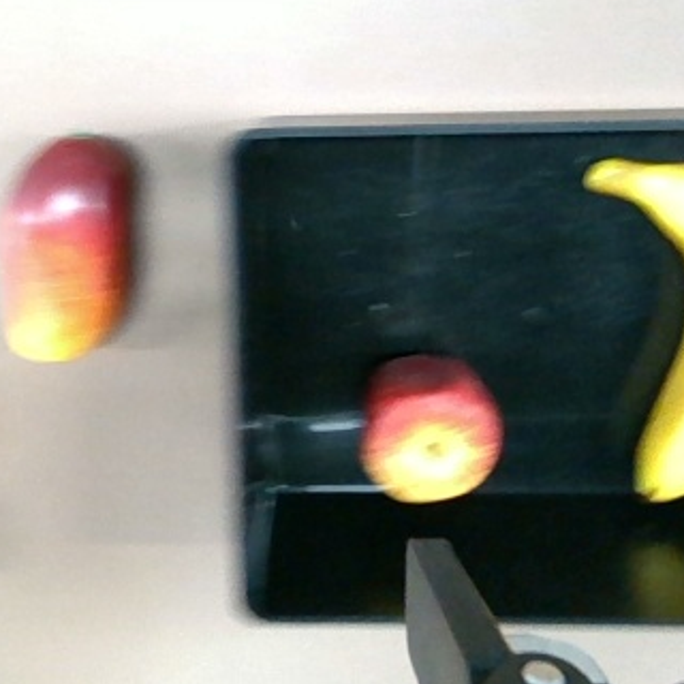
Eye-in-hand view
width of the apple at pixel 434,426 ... 66 millimetres
